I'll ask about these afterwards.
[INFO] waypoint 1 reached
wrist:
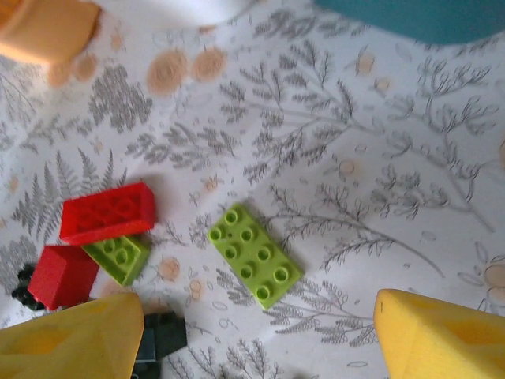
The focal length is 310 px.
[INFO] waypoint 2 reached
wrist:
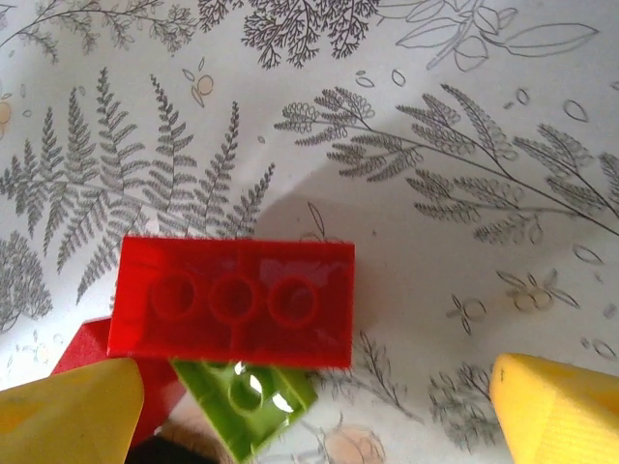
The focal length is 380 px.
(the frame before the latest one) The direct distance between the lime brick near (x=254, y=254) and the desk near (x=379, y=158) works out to 9 centimetres.
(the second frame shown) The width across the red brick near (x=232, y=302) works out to 3 centimetres.
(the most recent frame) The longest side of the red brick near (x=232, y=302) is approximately 6 centimetres.
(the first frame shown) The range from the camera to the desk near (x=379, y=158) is 18 centimetres.
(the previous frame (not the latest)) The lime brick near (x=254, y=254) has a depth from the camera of 19 centimetres.
